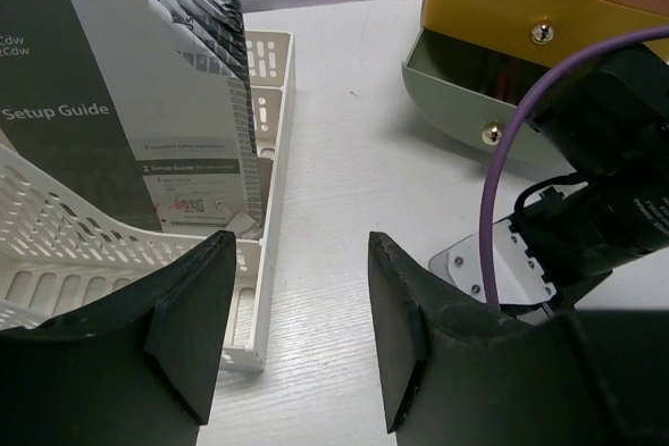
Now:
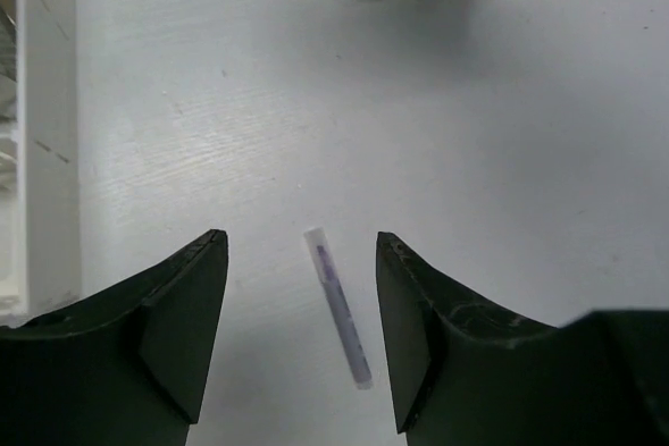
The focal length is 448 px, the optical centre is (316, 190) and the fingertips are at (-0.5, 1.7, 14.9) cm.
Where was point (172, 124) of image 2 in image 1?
[339, 256]
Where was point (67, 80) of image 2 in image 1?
[279, 221]
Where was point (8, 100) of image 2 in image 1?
[244, 230]
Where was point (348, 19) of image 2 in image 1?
[469, 192]
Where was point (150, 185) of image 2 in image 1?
[321, 297]
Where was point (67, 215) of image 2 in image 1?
[268, 307]
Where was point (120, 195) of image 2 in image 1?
[300, 302]
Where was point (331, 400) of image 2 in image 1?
out of view
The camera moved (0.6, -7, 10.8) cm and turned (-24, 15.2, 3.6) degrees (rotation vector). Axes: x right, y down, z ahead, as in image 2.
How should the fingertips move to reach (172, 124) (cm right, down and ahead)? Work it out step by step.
In image 1: (339, 256)
Lens distortion: small
Corrected for the turn = (339, 256) rotated by (24, -15.2, -3.6) degrees = (214, 65)
Disparity in y = 65 − 124 = -59 px
Pixels from centre = 65 − 190 = -125 px
Depth = (focal length × move down − pixels from centre × move ahead) / disparity = (448 × (-7) − (-125) × 10.8) / (-59) = (-3136 − (-1350)) / (-59) = -1786 / (-59) = 30.3 cm
Right of the camera = (x − centre x) × depth / focal length = (172 − 316) × 30.3 / 448 = -9.7 cm
Down from the camera = (y − centre y) × depth / focal length = (124 − 190) × 30.3 / 448 = -4.5 cm
Offset = (right, down, depth) − fingertips = (-9.7, -4.5, 30.3) − (-0.5, 1.7, 14.9) = (-9.2, -6.2, 15.4) cm
Is that point where the fingertips would close? no
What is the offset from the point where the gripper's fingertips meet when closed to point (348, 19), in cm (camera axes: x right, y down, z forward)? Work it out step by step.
In image 1: (469, 192)
Lens distortion: small
Corrected for the turn = (469, 192) rotated by (24, -15.2, -3.6) degrees = (345, -9)
Disparity in y = -9 − 19 = -28 px
Pixels from centre = -9 − 190 = -199 px
Depth = (focal length × move down − pixels from centre × move ahead) / disparity = (448 × (-7) − (-199) × 10.8) / (-28) = (-3136 − (-2149.2)) / (-28) = -986.8 / (-28) = 35.2 cm
Right of the camera = (x − centre x) × depth / focal length = (348 − 316) × 35.2 / 448 = 2.5 cm
Down from the camera = (y − centre y) × depth / focal length = (19 − 190) × 35.2 / 448 = -13.4 cm
Offset = (right, down, depth) − fingertips = (2.5, -13.4, 35.2) − (-0.5, 1.7, 14.9) = (3.0, -15.1, 20.3) cm
Is that point where the fingertips would close? no
